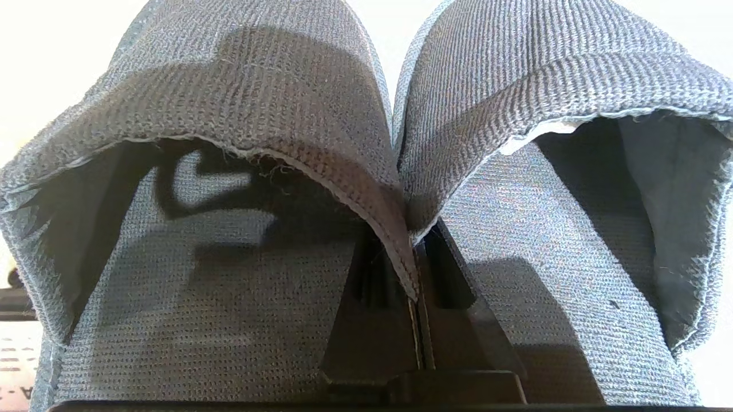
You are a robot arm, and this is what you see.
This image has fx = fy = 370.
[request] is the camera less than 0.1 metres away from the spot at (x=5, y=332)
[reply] no
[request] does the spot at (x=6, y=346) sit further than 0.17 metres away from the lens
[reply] yes
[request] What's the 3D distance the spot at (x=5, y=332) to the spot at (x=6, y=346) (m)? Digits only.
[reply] 0.014
